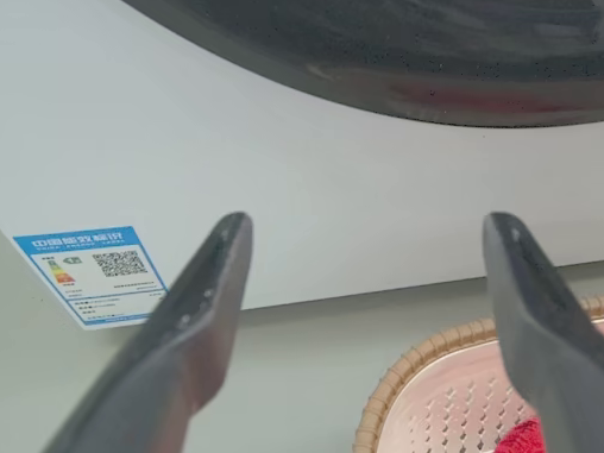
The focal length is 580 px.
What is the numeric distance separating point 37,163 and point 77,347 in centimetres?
20.5

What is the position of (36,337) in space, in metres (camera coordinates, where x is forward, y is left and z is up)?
(0.488, 0.211, -0.089)

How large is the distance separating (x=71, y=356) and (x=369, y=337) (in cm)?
23.3

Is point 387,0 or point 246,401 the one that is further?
point 246,401

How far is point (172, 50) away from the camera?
26.8 centimetres

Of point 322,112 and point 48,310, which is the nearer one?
point 322,112

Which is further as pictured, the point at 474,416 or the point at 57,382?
the point at 57,382

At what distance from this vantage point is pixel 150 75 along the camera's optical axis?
0.915ft

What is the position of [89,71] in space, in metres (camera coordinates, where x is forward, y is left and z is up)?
(0.277, 0.097, 0.072)

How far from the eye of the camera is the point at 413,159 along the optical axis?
1.090 feet

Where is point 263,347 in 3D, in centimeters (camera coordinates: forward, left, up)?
(46.5, 2.9, -9.6)

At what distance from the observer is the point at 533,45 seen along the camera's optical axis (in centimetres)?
24.1

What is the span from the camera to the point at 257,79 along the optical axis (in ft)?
0.92

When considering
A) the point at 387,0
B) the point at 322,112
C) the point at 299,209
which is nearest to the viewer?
the point at 387,0

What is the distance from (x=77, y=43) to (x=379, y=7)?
0.443ft

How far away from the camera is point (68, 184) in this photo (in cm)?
33.7

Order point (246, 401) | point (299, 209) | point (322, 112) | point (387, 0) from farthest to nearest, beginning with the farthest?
point (246, 401)
point (299, 209)
point (322, 112)
point (387, 0)

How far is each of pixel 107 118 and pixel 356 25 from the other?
14.0 cm

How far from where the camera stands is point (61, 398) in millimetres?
451

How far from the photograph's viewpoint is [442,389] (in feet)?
1.01

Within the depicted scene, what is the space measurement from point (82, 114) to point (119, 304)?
0.19m

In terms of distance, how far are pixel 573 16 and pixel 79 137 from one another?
9.66 inches

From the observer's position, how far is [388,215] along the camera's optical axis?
37.2cm
